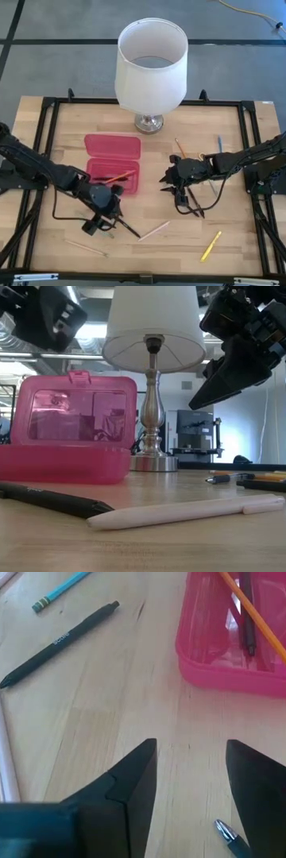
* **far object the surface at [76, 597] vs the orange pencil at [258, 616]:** the surface at [76, 597]
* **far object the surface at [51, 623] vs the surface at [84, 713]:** the surface at [51, 623]
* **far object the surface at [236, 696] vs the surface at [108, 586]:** the surface at [108, 586]
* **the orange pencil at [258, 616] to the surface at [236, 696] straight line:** 8.8 centimetres
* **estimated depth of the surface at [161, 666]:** 24.3 centimetres
